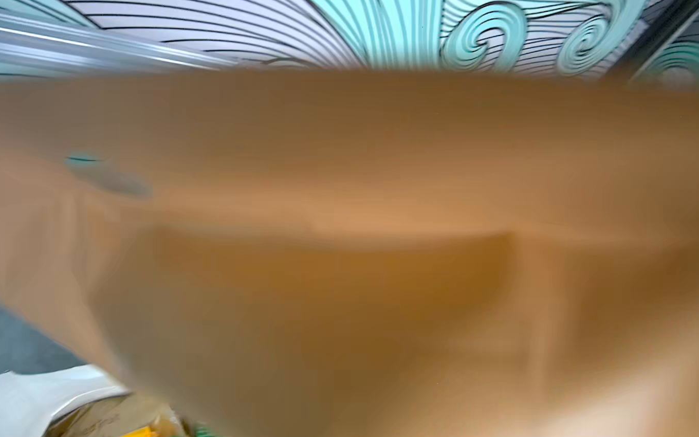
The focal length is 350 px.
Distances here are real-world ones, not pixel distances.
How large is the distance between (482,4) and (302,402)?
19.67 inches

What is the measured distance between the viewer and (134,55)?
326 millimetres

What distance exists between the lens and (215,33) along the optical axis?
0.357m

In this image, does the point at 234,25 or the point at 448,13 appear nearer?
the point at 234,25

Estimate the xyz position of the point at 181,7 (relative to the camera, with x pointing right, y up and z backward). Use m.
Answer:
(-0.167, 0.195, -0.328)

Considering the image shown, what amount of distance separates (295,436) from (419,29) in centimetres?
45.6

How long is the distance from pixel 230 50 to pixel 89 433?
1.467ft

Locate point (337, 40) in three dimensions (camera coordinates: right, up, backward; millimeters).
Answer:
(-16, 204, -420)

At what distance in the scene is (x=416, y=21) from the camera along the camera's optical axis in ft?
1.447

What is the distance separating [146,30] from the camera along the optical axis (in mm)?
329

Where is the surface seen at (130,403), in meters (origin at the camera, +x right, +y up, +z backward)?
(-0.272, -0.214, -0.417)

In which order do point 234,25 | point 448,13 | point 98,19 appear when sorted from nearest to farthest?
point 98,19 → point 234,25 → point 448,13

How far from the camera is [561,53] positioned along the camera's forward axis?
59.1cm

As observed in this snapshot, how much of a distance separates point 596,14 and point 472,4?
243 millimetres

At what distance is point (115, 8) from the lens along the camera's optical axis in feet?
1.004

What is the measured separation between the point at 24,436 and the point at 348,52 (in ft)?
1.716

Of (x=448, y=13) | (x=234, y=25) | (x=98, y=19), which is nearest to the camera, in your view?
(x=98, y=19)

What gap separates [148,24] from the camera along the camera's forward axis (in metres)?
0.326

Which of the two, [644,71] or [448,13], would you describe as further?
[644,71]

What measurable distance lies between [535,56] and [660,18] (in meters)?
0.240

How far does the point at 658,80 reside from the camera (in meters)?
0.640

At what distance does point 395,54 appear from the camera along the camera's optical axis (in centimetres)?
46.7
